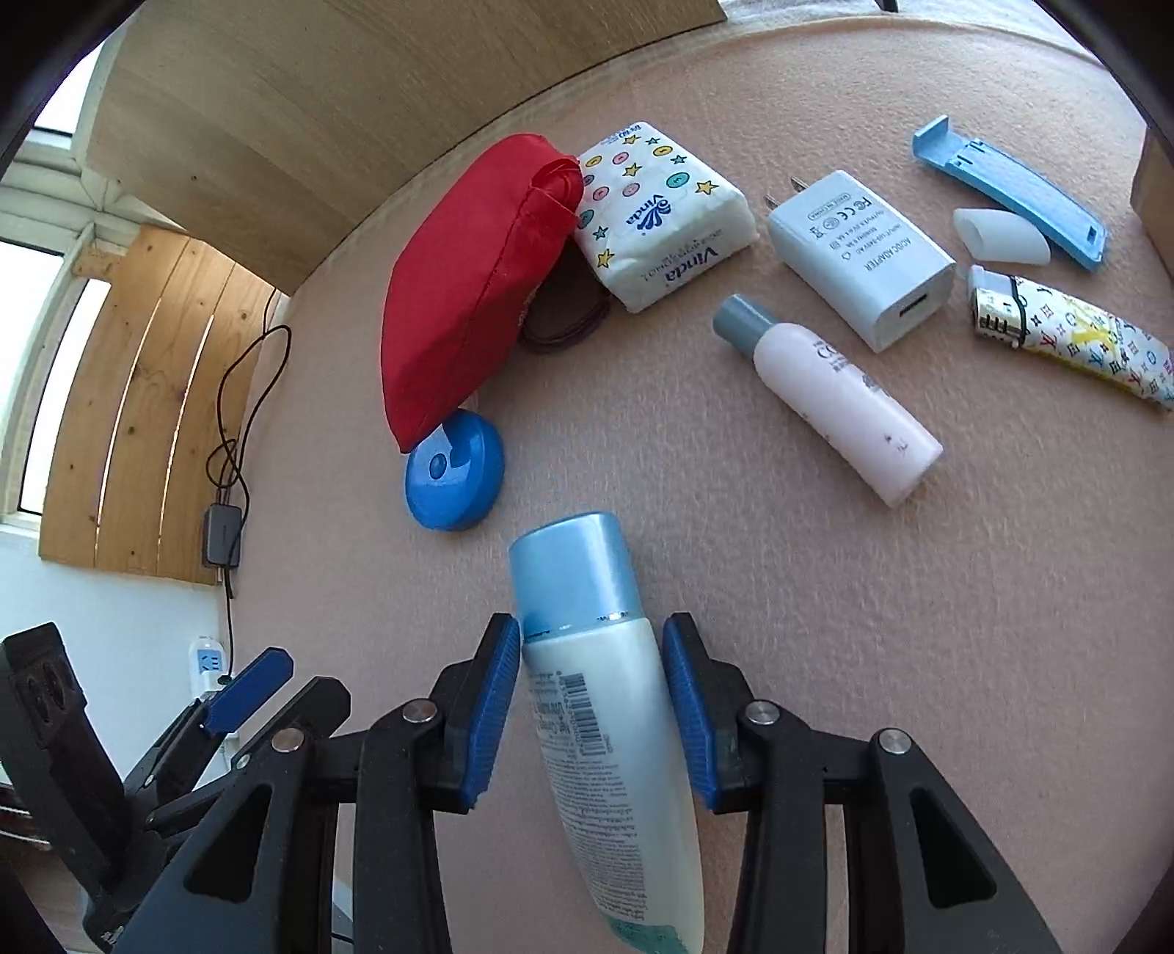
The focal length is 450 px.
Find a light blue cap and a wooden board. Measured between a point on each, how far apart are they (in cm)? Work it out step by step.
Light blue cap: at (572, 574), depth ~ 11.3 cm
Wooden board: at (242, 303), depth ~ 43.6 cm
Offset in the image plane ~ 55.8 cm
Depth offset = 43.6 - 11.3 = 32.3 cm
Straight-line distance = sqrt(offset in the image plane**2 + depth offset**2) = sqrt(55.8**2 + 32.3**2) = 64.5 cm
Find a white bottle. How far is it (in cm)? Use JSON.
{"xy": [833, 395], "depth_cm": 9.3}
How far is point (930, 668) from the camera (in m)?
0.085
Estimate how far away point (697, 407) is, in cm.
13.2
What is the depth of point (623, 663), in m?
0.106
